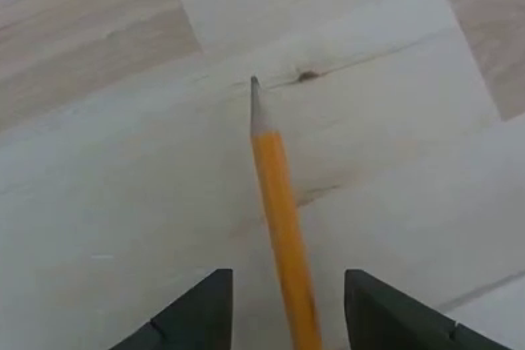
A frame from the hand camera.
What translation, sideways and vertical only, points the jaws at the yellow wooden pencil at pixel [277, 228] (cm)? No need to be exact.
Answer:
0 cm to the left, 1 cm up.
